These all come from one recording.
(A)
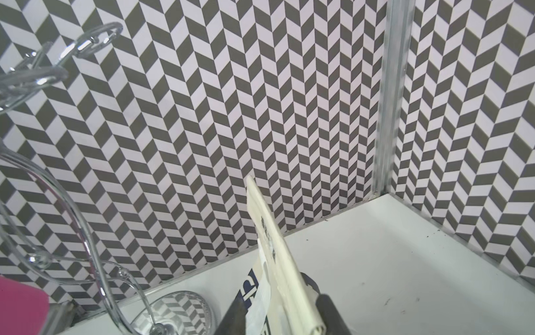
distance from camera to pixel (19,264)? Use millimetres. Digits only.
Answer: 353
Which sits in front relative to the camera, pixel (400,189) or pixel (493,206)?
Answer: pixel (493,206)
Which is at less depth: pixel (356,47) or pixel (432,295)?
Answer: pixel (432,295)
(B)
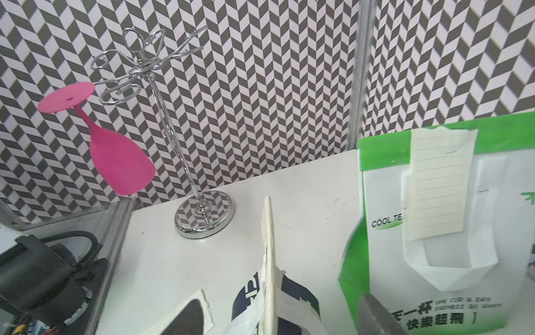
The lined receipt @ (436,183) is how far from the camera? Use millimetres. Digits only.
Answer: 223
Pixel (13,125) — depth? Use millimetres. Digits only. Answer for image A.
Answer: 294
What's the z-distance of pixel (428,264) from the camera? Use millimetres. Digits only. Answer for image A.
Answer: 373
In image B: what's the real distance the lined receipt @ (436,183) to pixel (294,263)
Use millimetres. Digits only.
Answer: 274
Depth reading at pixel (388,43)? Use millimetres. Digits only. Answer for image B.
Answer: 552
